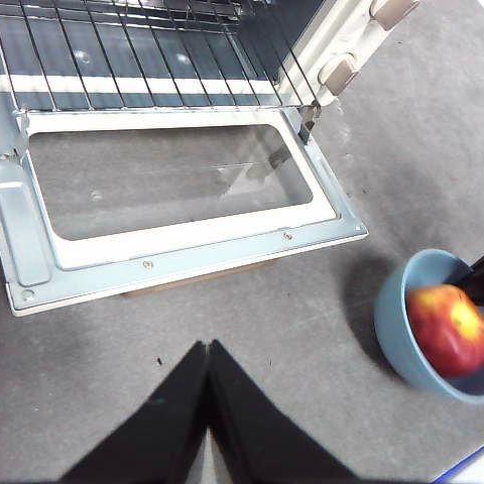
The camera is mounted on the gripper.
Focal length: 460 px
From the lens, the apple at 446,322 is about 368 mm away.
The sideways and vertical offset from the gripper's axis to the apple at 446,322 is 189 mm to the right and 118 mm down.
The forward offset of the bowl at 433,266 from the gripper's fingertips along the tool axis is 277 mm.
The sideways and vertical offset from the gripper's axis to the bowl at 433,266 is 202 mm to the right and 95 mm down.
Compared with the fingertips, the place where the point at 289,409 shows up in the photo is lower.
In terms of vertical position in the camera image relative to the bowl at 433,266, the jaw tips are further down.
